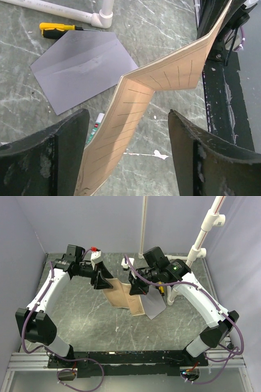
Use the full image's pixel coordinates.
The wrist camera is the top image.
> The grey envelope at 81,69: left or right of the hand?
left
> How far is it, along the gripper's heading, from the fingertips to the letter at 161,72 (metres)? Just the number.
0.025
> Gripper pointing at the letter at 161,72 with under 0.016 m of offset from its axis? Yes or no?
No
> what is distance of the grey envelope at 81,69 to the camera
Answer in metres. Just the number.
0.448
